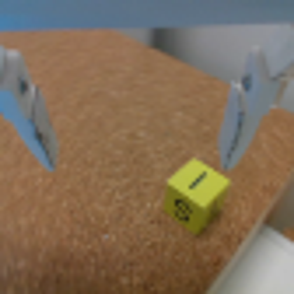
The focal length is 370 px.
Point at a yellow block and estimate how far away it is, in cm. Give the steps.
Position in the image: (197, 190)
Endpoints: (176, 219), (211, 171)
Span in pixels = √((211 − 176)² + (219 − 171)²) = 59 px
True span ≈ 4.4 cm
Distance = focal length × true span / span in pixels = 370 × 4.4 / 59 = 27.6 cm
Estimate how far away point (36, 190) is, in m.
0.295
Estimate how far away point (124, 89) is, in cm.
39.4
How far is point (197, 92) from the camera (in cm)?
39.6
